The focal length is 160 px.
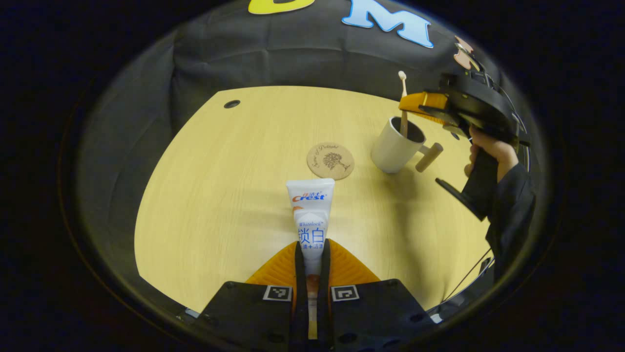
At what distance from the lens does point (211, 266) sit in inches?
8.05

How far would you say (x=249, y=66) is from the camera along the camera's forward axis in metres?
0.474

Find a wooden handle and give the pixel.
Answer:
[429, 158]

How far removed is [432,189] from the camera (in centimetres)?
33.6

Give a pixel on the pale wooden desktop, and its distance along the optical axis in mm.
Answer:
[219, 186], 287 mm

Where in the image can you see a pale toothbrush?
(404, 124)

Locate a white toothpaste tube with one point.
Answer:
(311, 215)

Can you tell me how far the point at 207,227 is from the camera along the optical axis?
0.796 feet

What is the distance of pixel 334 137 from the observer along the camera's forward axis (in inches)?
14.93

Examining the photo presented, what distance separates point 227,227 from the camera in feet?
0.812

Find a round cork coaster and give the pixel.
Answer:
[330,161]

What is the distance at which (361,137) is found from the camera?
1.287ft

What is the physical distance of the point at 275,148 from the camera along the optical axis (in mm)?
344
